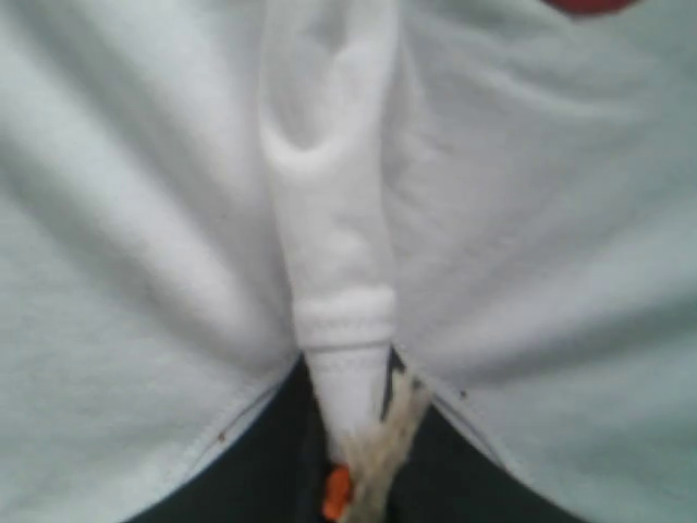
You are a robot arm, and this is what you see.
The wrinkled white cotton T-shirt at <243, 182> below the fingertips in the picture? no
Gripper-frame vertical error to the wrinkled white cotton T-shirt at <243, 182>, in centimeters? 4.4 cm up
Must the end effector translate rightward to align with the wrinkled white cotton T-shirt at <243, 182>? no
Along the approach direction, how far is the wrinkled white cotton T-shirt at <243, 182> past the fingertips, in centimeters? 0.5 cm
